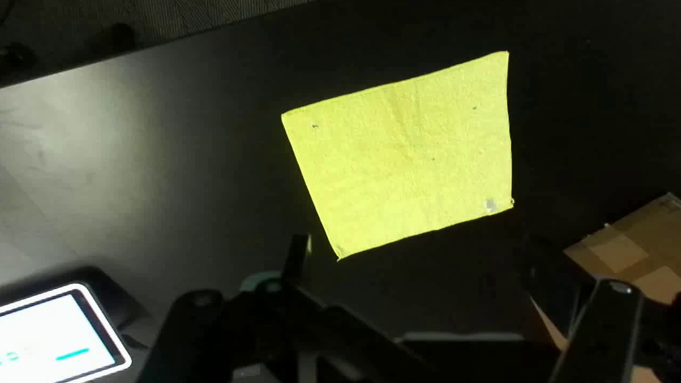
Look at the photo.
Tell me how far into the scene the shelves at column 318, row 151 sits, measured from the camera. The camera can't see the shelves from here.
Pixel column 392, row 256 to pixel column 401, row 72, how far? Looks like 34.5 centimetres.
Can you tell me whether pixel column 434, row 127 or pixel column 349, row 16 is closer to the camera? Pretty sure it's pixel column 349, row 16.
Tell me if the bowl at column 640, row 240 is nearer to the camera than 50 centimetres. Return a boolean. I can't spot any bowl.
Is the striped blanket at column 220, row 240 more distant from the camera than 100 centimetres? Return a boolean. I don't see a striped blanket.
